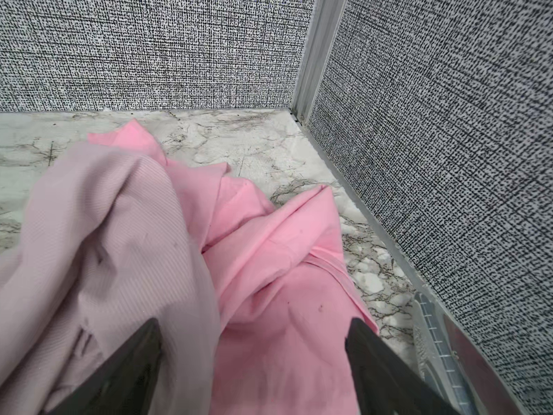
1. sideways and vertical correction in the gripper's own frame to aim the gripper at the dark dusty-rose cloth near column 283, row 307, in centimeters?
To center the dark dusty-rose cloth near column 283, row 307 on the tool axis, the gripper moves 2.2 cm right and 6.4 cm down.
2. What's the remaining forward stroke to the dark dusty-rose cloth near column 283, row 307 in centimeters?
The forward offset of the dark dusty-rose cloth near column 283, row 307 from the gripper's fingertips along the approach axis is 6.4 cm.
